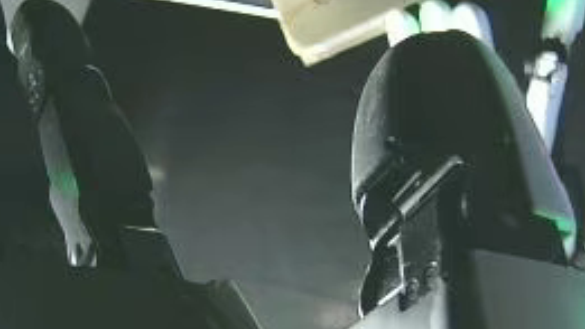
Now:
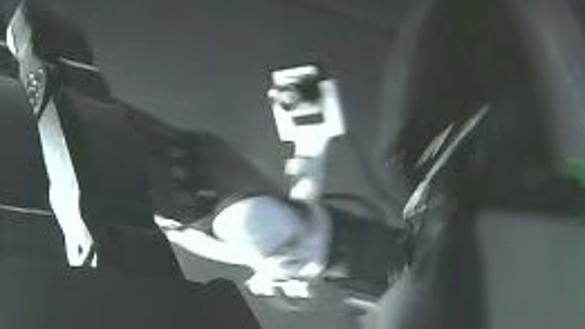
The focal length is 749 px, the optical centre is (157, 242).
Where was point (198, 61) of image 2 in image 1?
[332, 179]
